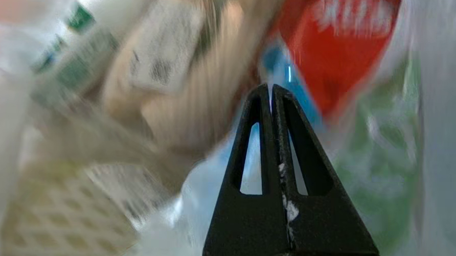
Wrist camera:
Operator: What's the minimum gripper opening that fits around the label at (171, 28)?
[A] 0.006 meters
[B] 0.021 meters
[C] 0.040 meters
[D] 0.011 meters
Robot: C
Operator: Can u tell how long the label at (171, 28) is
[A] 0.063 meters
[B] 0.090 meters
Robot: A
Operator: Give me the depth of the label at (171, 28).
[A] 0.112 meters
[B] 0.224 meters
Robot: B
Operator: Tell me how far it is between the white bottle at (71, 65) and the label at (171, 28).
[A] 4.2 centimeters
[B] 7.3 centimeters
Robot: B
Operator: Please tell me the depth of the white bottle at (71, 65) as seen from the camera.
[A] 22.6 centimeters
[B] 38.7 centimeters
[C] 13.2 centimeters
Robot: A
